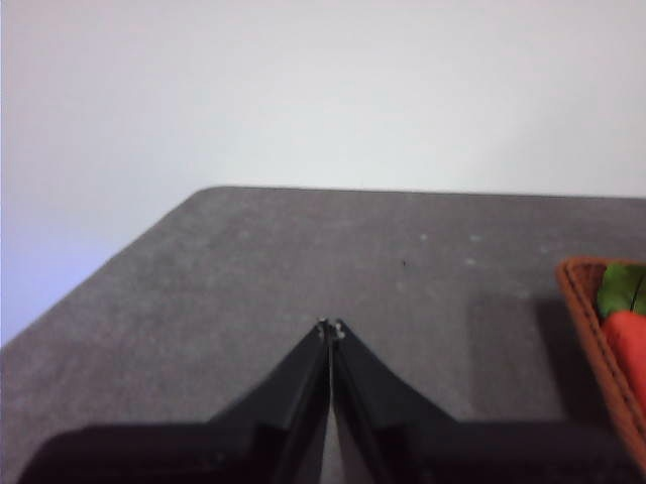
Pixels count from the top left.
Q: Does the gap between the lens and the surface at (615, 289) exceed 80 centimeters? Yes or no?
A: No
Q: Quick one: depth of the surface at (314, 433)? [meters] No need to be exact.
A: About 0.10 meters
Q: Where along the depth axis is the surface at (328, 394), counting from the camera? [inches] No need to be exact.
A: About 5 inches
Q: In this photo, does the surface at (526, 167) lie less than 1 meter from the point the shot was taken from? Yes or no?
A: Yes
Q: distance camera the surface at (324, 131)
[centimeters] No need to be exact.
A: About 73 centimeters
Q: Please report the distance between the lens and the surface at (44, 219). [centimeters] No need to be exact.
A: About 84 centimeters
